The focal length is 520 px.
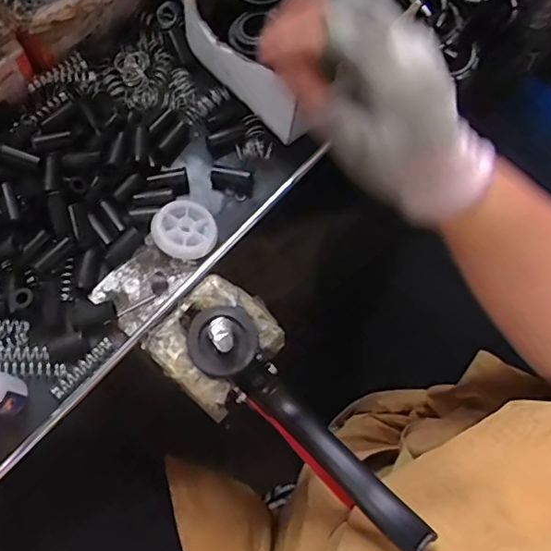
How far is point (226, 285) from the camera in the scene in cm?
36.7

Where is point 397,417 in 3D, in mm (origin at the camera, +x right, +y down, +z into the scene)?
(110, 134, 544)

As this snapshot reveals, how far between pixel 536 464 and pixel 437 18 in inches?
13.56

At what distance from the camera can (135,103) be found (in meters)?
0.421

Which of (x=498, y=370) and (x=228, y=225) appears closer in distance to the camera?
(x=228, y=225)

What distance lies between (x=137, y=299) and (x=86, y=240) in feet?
0.196

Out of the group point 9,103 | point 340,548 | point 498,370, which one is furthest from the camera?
point 498,370

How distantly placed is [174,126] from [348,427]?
0.363 metres

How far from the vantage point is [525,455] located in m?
0.310

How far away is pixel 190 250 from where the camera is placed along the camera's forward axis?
1.238 ft

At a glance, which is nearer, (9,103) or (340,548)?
(340,548)

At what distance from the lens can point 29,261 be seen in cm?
36.1

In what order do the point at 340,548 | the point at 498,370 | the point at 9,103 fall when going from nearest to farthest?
the point at 340,548
the point at 9,103
the point at 498,370

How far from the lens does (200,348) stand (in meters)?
0.347

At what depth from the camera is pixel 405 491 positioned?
34.9 centimetres

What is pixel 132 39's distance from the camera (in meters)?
0.430

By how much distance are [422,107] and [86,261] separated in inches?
9.97

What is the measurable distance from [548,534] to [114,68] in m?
0.423

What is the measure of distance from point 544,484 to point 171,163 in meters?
0.322

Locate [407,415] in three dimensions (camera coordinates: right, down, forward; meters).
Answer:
(0.119, 0.131, 0.540)

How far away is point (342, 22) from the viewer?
0.846 feet

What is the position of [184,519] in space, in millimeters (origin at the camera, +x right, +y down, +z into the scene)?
(-83, 208, 457)
